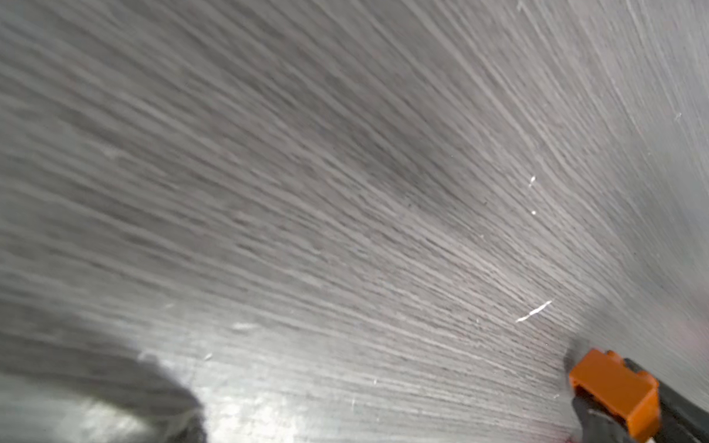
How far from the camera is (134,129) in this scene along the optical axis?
0.080m

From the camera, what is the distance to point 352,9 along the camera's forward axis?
95mm

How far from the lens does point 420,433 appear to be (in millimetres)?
144

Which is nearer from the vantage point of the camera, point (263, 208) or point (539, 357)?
point (263, 208)

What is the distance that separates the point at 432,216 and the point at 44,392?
0.100 metres

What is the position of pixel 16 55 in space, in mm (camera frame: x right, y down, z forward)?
(-54, -25, 70)

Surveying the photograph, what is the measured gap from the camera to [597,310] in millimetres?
193

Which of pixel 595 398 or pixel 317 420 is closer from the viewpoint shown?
pixel 317 420

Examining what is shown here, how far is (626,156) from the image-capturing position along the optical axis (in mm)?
171

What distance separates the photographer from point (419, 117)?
111mm

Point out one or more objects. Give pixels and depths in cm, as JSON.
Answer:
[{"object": "tabletop", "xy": [256, 419], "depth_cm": 10.8}]

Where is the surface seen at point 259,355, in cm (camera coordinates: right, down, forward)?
(-2.4, 3.3, 10.4)

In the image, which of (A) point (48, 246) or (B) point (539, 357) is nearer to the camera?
(A) point (48, 246)

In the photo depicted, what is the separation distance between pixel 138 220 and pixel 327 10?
0.059 m

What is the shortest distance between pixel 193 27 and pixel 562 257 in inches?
6.15

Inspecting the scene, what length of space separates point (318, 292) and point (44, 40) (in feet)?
0.238

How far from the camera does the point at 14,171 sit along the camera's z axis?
73 mm

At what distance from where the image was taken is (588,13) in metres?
0.136
